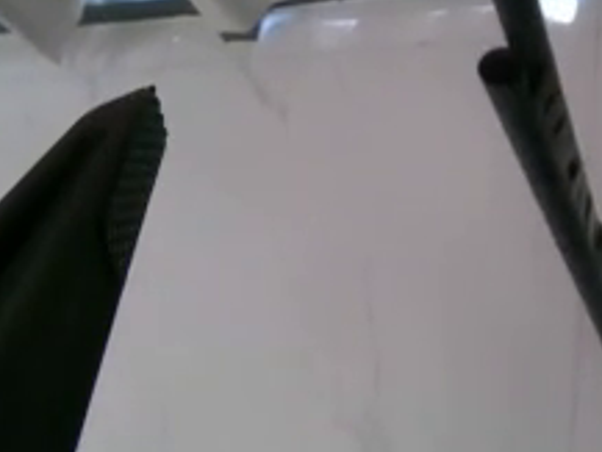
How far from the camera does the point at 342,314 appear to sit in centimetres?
127.6

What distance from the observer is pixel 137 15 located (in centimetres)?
171.6

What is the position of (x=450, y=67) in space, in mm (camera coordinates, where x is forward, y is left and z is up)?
(1399, -240, 250)

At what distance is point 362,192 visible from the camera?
1.358 metres

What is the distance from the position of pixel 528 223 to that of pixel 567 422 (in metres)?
0.277

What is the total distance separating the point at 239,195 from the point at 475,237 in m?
0.397

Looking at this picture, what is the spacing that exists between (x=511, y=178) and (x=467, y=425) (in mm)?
351

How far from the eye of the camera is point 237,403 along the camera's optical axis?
1.278 meters

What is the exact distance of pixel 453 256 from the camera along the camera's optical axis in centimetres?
124.6

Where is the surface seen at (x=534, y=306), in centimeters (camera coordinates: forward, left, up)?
(116.5, -30.8, -10.6)

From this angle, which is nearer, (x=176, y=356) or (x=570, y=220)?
(x=570, y=220)

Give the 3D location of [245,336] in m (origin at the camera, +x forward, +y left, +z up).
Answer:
(1.322, 0.071, -0.155)

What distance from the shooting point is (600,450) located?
3.439 ft

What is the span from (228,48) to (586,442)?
91.8cm

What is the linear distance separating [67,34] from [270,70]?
0.427 meters

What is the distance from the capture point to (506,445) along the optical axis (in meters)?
1.099

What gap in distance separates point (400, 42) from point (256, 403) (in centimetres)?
61.5

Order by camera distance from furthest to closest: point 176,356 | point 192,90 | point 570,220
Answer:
point 192,90 > point 176,356 > point 570,220

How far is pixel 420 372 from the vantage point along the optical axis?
46.85 inches

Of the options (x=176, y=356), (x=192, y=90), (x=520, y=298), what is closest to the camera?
(x=520, y=298)

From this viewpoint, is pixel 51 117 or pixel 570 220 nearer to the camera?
pixel 570 220

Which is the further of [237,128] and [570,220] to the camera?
[237,128]

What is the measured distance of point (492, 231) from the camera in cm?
123.9
